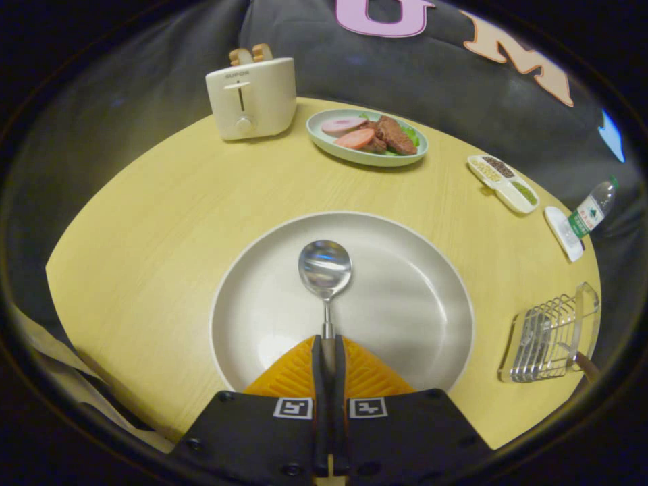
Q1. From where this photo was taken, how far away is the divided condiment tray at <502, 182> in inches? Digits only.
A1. 12.0

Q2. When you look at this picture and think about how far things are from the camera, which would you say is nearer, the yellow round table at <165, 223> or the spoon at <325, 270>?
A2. spoon

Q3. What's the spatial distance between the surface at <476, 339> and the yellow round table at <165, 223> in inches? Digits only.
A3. 15.5

